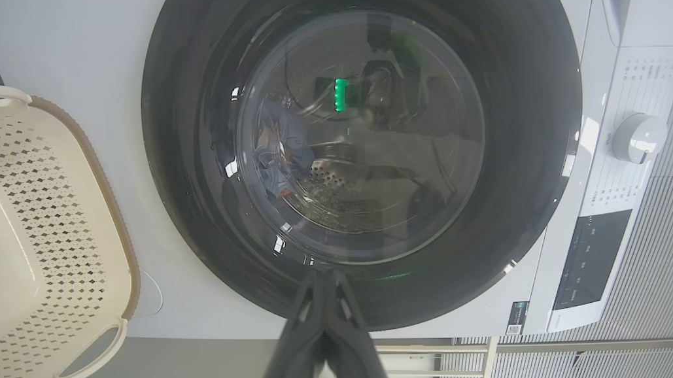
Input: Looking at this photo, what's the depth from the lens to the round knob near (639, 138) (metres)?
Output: 0.351
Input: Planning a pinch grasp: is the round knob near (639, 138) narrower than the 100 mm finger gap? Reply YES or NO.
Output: YES.
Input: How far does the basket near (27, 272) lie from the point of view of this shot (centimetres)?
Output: 41.3
